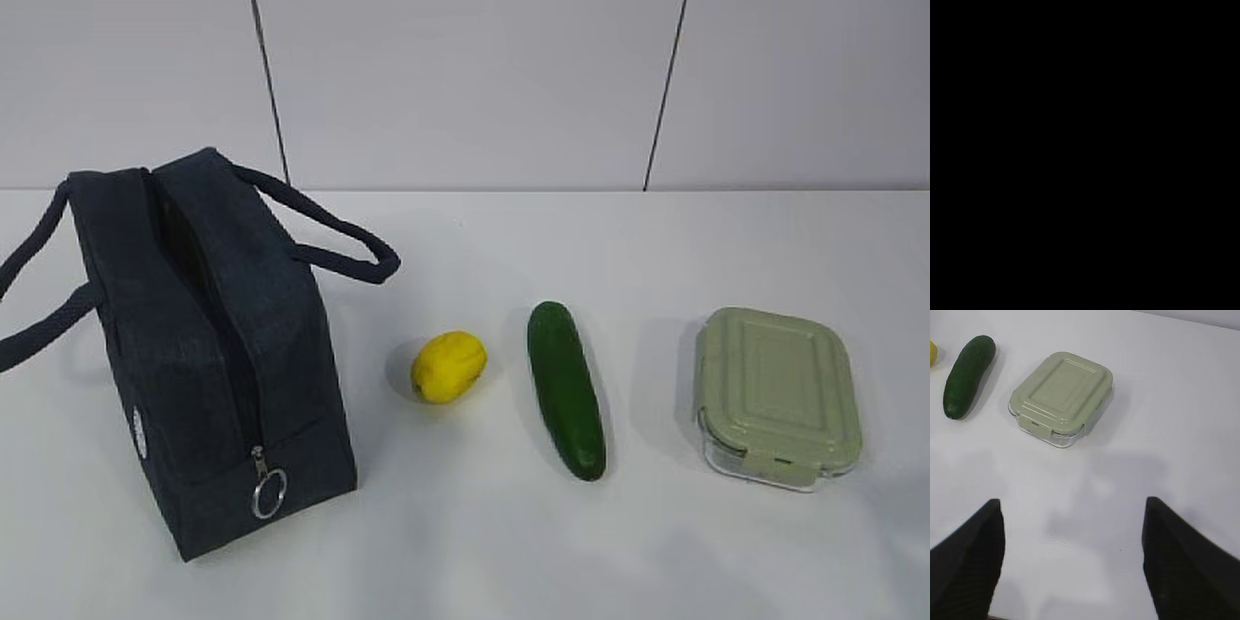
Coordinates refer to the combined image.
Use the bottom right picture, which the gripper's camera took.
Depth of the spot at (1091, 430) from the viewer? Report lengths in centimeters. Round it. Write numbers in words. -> forty-five centimetres
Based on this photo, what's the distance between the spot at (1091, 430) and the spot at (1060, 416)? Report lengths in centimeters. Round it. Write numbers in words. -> nine centimetres
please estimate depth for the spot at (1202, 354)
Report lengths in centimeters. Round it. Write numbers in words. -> fifty-eight centimetres
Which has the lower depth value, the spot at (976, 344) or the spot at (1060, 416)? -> the spot at (1060, 416)
